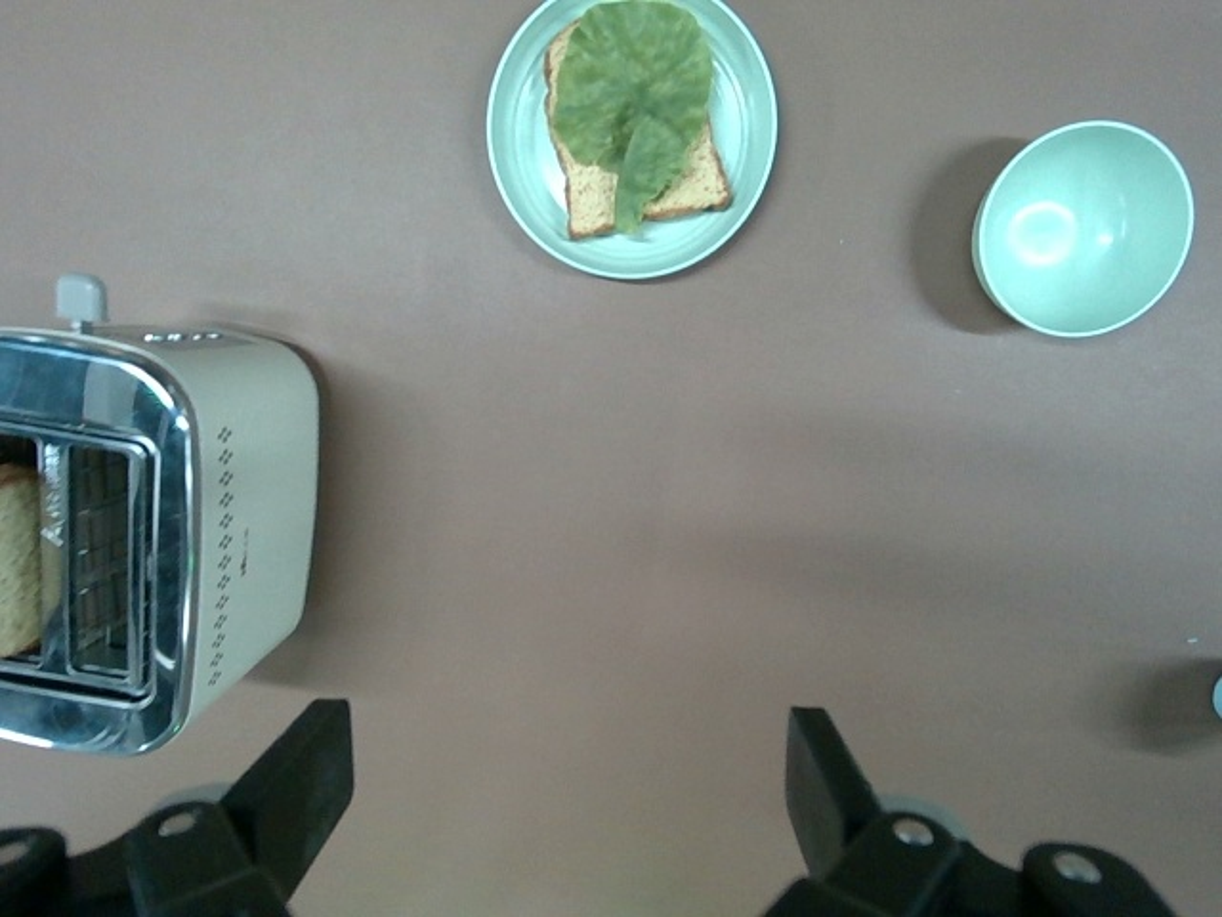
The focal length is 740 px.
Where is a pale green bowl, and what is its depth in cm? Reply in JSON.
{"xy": [1083, 224], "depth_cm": 51.0}
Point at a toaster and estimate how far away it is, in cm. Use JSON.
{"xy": [159, 447], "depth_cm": 40.2}
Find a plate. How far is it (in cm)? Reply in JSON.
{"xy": [669, 247], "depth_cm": 53.4}
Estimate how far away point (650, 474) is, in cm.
57.5
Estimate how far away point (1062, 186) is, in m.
0.504
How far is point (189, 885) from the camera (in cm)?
8.8
